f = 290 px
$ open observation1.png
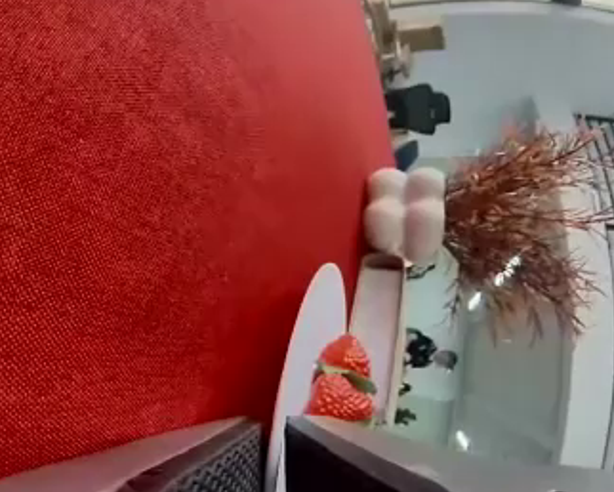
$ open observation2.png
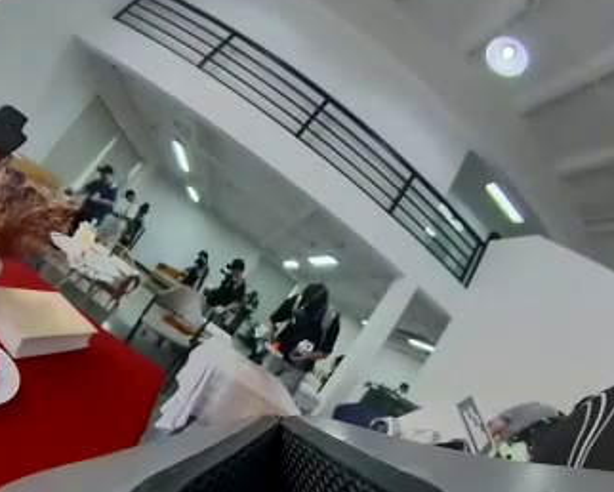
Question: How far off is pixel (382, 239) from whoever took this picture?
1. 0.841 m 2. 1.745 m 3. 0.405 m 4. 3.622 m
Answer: 4

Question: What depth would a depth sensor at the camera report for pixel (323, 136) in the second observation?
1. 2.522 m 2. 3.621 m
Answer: 2

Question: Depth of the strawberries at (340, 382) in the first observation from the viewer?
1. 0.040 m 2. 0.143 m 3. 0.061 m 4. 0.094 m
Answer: 2

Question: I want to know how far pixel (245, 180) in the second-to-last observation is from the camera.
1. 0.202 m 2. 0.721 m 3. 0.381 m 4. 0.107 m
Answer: 4

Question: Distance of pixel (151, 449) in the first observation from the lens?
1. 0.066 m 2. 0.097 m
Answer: 1

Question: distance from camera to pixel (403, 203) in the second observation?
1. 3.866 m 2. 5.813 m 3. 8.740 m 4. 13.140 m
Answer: 1

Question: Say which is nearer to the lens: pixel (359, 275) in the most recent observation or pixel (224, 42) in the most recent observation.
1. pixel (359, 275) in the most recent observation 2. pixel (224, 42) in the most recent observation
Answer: 2

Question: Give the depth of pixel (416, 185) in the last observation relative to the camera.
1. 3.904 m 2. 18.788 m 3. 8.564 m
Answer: 1

